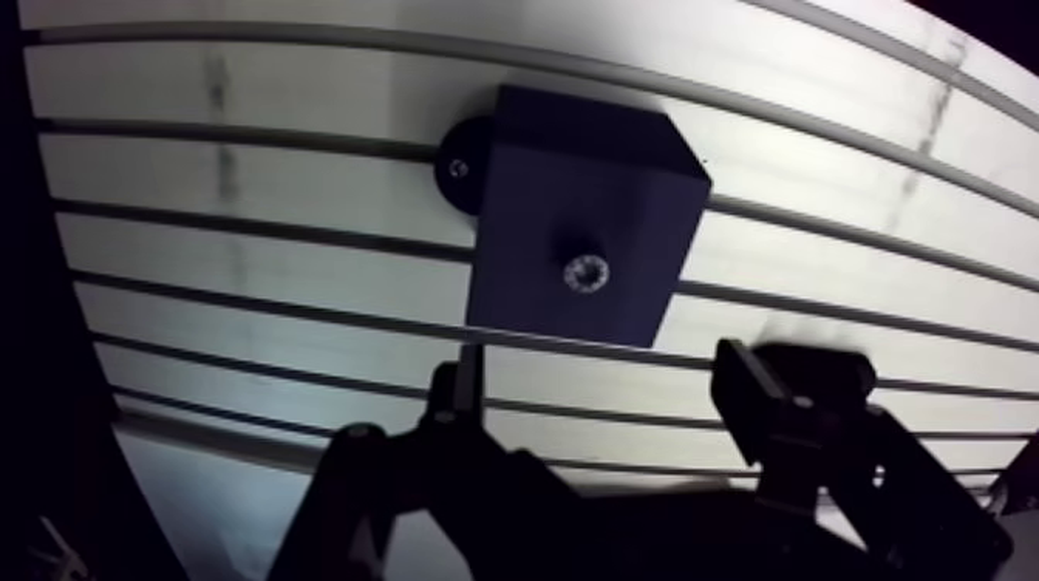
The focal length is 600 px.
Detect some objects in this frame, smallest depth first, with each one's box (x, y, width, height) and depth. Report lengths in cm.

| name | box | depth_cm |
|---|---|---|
| dark blue box | [467, 87, 244, 261] | 18.7 |
| black round disc | [434, 116, 59, 100] | 24.5 |

